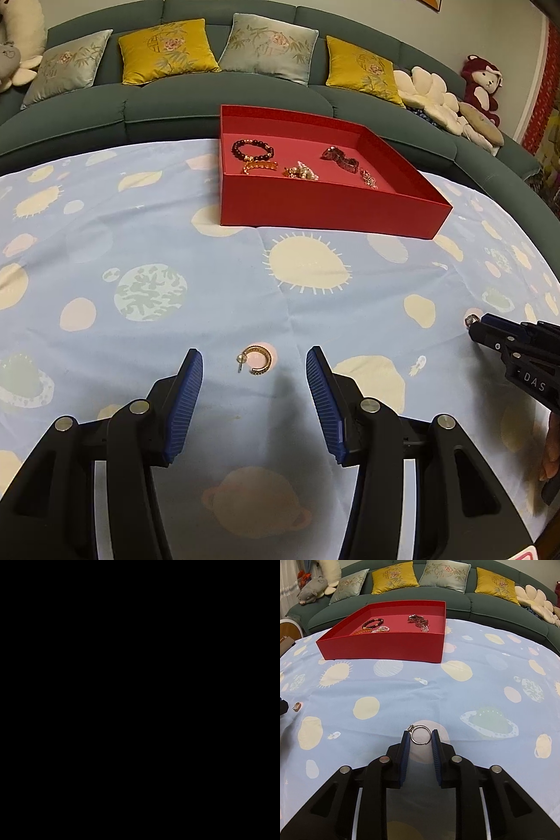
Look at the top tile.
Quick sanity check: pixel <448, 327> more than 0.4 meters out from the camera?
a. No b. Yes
a
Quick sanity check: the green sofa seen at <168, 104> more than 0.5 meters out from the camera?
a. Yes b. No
a
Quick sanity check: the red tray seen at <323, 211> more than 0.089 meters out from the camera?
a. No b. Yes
b
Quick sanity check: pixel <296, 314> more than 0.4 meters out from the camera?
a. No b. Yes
a
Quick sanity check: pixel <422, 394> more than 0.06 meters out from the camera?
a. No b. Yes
b
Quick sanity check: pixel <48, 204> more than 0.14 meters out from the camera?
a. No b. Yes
b
